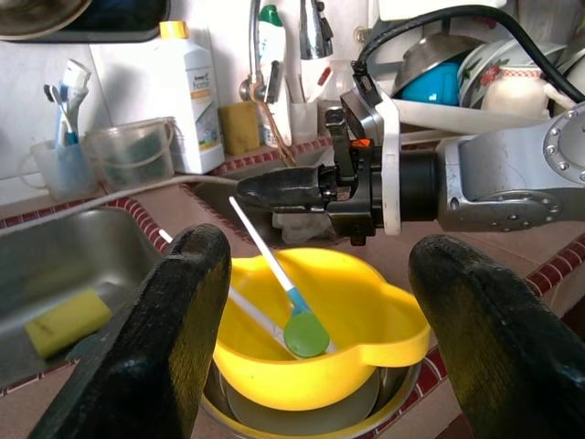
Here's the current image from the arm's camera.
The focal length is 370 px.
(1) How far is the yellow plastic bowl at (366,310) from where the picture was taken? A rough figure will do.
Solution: 24 centimeters
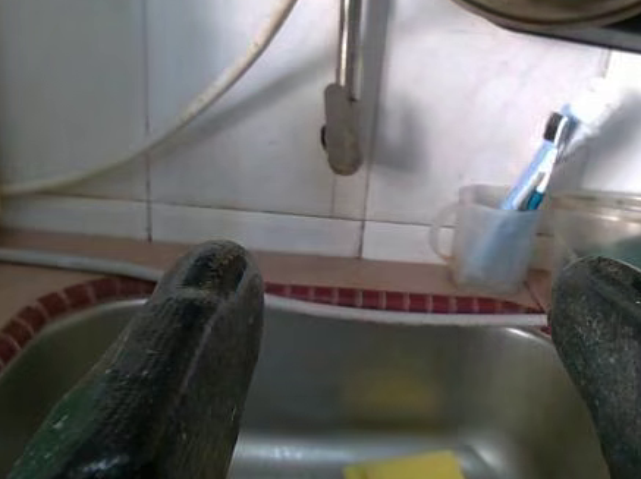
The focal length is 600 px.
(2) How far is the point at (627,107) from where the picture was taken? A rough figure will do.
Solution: 49 centimeters
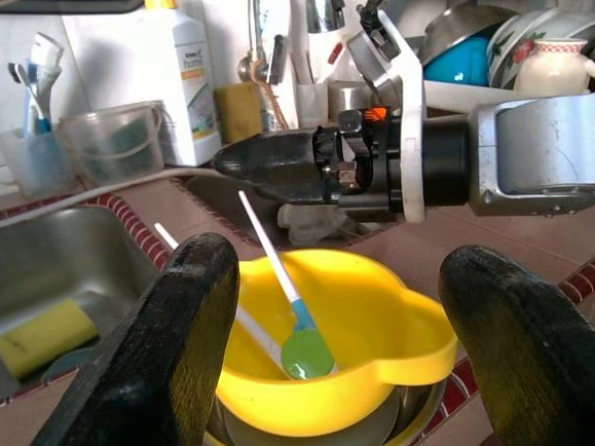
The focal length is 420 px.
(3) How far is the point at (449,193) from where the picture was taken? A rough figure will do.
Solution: 22 centimeters
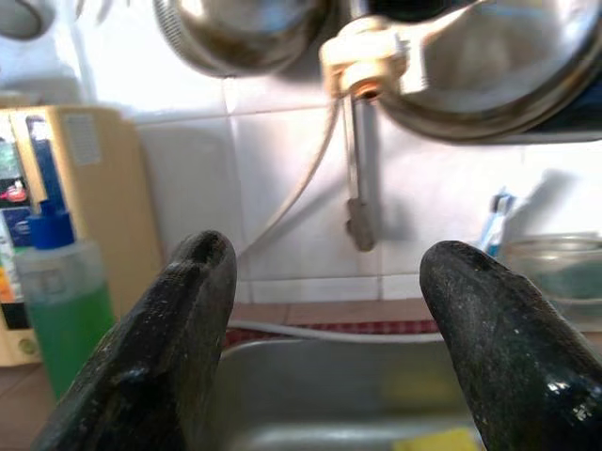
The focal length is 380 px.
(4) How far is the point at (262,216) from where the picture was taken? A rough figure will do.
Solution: 53 centimeters
